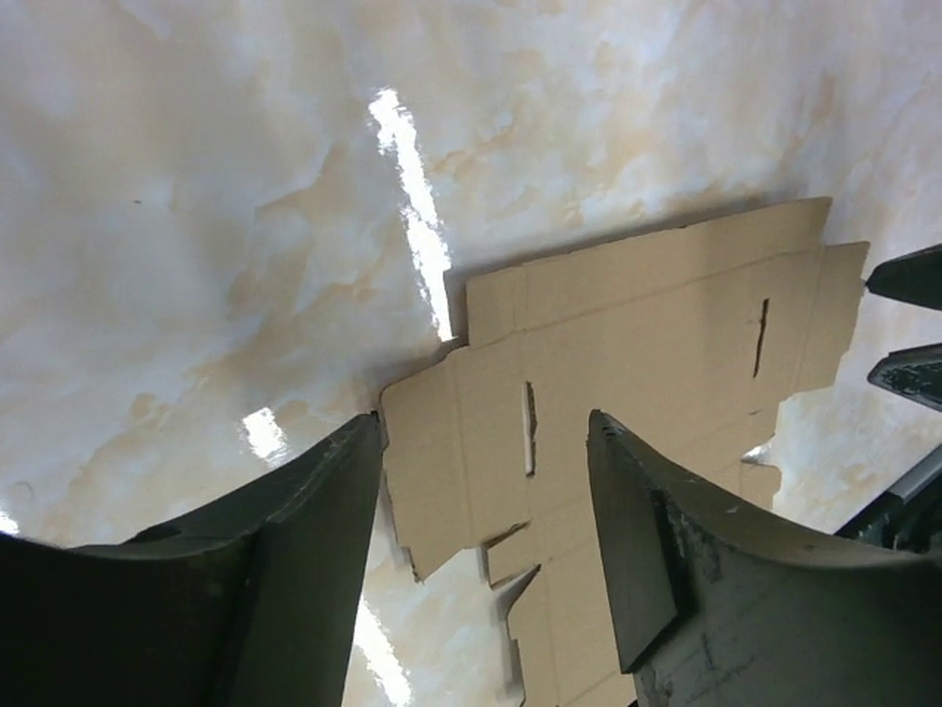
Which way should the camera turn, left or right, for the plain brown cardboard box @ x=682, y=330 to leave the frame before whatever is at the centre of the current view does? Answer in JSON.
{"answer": "left"}
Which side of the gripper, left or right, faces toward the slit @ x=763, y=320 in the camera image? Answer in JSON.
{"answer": "right"}
